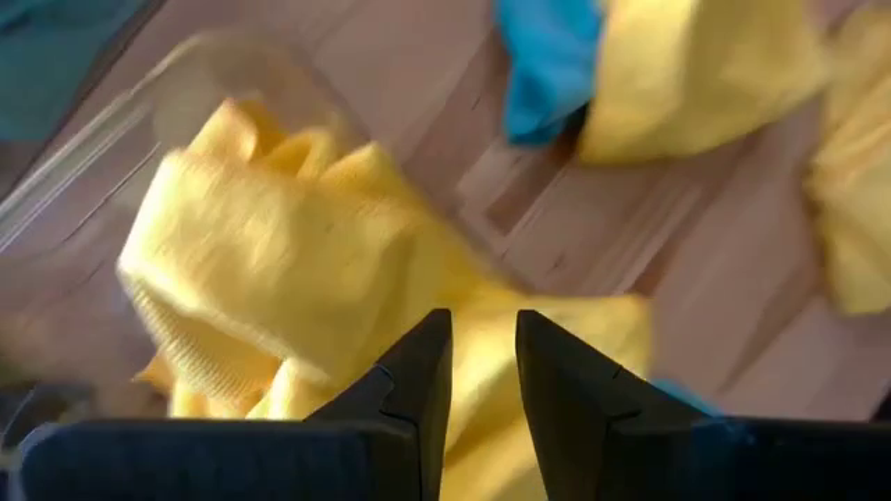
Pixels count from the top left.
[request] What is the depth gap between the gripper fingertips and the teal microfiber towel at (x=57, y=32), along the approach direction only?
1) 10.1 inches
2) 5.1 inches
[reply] 2
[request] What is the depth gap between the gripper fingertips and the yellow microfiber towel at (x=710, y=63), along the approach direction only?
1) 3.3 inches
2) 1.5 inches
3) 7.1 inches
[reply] 3
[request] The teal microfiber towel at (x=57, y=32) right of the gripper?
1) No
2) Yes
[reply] 1
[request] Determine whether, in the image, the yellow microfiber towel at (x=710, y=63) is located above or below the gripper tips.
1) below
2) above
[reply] 2
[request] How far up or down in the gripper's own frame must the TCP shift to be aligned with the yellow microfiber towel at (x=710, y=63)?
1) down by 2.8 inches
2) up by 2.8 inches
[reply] 2
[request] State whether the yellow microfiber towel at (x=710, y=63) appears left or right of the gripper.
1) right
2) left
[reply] 1
